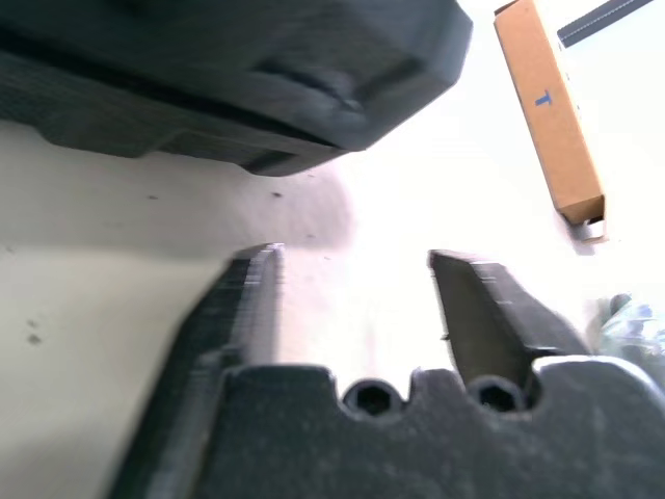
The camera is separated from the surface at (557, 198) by 412 mm.
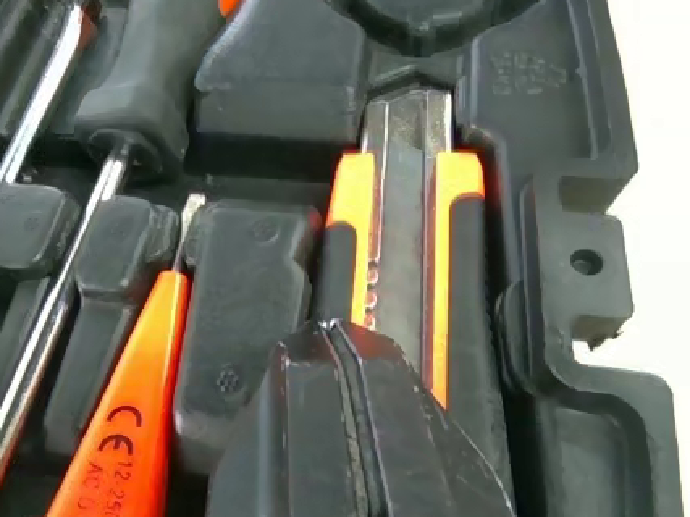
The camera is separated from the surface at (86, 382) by 107 mm.
